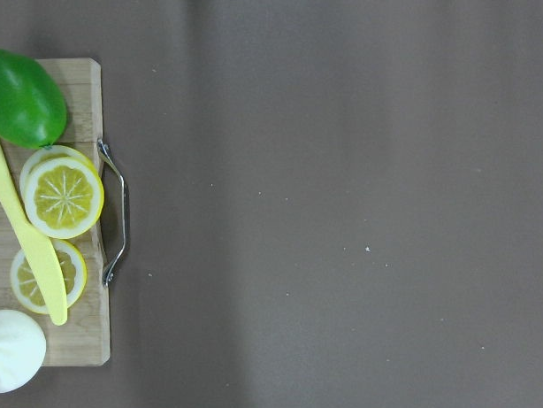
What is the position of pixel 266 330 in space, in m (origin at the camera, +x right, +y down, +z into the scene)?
(-0.004, 0.103, 0.332)

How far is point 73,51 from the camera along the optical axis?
0.328m

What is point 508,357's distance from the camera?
331mm

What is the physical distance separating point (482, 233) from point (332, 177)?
128 mm

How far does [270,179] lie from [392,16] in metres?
0.161

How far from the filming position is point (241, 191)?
32.9 cm

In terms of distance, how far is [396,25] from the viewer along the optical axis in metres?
0.324

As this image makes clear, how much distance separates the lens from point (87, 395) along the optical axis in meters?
0.335

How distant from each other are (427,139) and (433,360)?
179mm

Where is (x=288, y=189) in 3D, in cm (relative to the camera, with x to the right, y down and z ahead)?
(1.4, -1.1, 32.9)

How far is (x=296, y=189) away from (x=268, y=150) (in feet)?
0.129

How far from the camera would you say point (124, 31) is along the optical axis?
0.327 m

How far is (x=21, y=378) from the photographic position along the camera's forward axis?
0.293 m

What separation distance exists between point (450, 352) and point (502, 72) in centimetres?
22.9

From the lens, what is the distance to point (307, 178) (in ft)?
1.077

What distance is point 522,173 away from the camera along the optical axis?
0.326 metres

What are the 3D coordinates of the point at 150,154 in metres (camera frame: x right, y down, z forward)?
(-0.097, -0.040, 0.329)

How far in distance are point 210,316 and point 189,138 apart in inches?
5.69

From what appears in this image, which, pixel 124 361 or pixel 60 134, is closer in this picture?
pixel 60 134
